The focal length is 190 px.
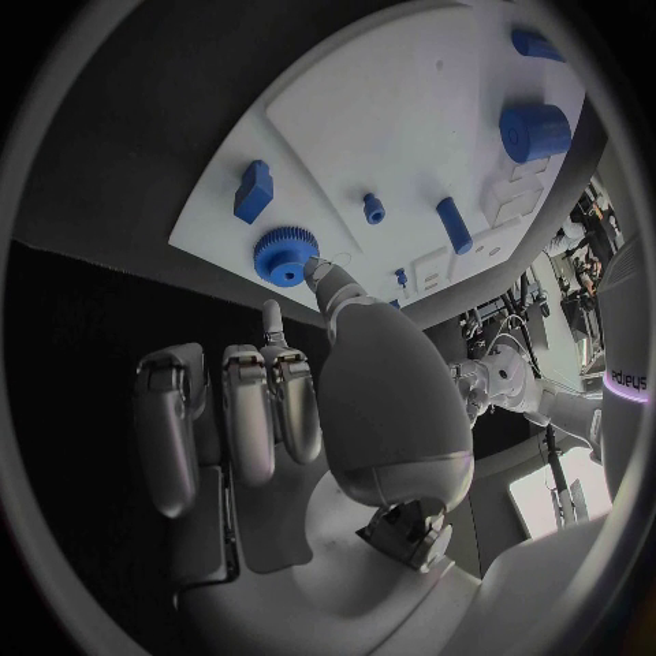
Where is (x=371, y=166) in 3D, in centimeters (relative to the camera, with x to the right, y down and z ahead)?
(2.8, -7.6, 8.9)

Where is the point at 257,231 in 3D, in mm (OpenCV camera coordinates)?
(-51, -60, 130)

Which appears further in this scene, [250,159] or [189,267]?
[189,267]

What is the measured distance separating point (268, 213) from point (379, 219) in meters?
0.077

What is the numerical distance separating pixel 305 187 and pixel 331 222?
3.7cm

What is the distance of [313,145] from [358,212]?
0.056m

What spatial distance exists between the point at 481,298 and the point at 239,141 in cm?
77.0

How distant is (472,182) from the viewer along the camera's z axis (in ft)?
0.361

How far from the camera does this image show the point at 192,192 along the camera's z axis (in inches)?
3.50

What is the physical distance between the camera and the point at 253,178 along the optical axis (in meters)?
0.078

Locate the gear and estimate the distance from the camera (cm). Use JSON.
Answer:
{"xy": [283, 256], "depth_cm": 14.0}

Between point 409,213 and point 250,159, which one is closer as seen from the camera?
point 250,159

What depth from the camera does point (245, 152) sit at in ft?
0.258

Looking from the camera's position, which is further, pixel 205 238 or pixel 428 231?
pixel 428 231

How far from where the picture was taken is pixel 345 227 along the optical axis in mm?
148

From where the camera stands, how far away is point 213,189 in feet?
0.297

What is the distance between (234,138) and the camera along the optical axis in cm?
7.1

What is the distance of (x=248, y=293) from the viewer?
0.212 meters
